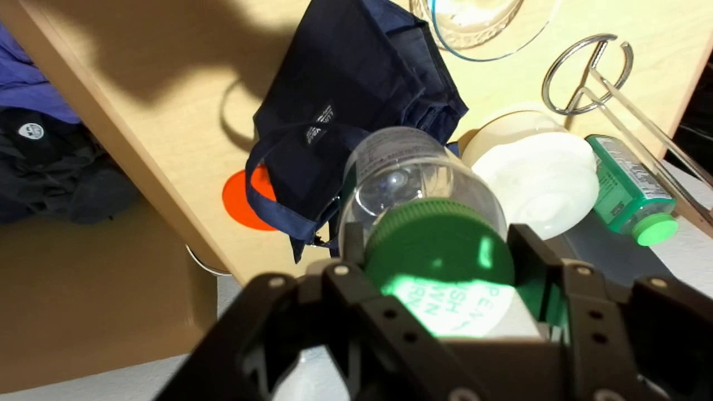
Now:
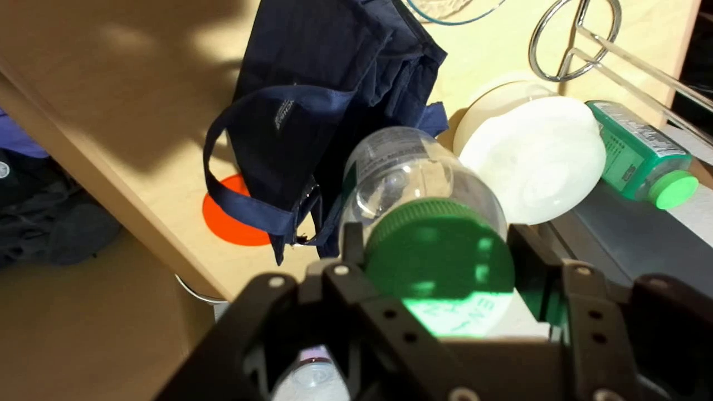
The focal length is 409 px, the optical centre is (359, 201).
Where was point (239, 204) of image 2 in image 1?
[268, 208]
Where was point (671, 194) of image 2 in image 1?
[652, 234]
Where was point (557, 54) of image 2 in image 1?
[568, 91]
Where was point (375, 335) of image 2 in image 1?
on the gripper
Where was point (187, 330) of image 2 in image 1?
[193, 298]
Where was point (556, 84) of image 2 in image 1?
[563, 117]
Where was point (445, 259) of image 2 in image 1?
moved
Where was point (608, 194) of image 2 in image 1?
[597, 224]
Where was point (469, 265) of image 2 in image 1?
moved
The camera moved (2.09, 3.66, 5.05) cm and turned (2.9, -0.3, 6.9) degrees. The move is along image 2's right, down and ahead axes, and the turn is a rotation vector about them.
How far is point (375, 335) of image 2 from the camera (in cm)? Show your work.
In image 1: it moves with the camera, so can't triangulate
Depth ≈ 8.9 cm
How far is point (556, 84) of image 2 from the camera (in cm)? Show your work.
In image 1: (563, 117)
Lens distortion: small
With the camera's turn undone = (563, 117) rotated by (-2.9, 0.3, -6.9) degrees = (553, 114)
Shift in y = 114 - 84 = 30 px
Pixels from centre = 114 - 201 = -87 px
Depth = (focal length × move down - pixels from centre × move ahead) / shift = (409 × 3.66 - (-87) × 5.05) / 30 = (1496.94 - (-439.35)) / 30 = 1936.29 / 30 = 64.5 cm
